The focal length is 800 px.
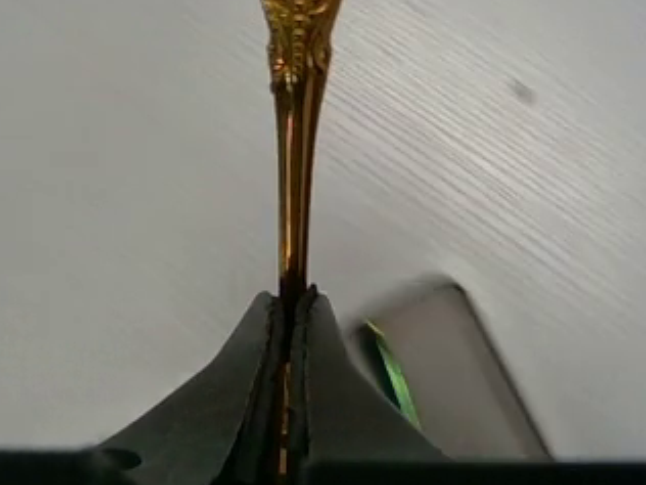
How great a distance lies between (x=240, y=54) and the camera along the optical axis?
1.122 feet

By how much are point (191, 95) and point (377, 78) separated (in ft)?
0.265

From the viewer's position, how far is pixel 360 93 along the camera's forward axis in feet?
1.095

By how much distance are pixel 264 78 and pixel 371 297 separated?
0.103 meters

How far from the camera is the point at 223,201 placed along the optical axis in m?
0.344

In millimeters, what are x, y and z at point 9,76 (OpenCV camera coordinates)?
(-142, -75, 359)

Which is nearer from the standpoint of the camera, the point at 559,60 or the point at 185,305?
the point at 559,60

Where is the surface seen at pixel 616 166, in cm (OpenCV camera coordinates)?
(11.7, -3.0, 31.7)

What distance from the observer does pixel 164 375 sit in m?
0.349

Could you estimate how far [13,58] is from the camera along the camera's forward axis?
14.12 inches

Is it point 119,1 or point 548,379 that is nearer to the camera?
point 548,379

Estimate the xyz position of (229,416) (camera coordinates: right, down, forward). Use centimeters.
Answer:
(-1.0, 1.9, 8.8)

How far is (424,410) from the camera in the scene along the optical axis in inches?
13.02

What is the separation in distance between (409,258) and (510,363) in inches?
2.29

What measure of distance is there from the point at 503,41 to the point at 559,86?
1.14 inches

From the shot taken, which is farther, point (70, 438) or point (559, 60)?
point (70, 438)

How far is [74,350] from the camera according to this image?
0.356 m

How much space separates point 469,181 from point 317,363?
23.3 centimetres

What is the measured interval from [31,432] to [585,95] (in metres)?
0.279

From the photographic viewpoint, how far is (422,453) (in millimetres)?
78

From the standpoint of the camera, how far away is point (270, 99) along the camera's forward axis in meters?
0.340
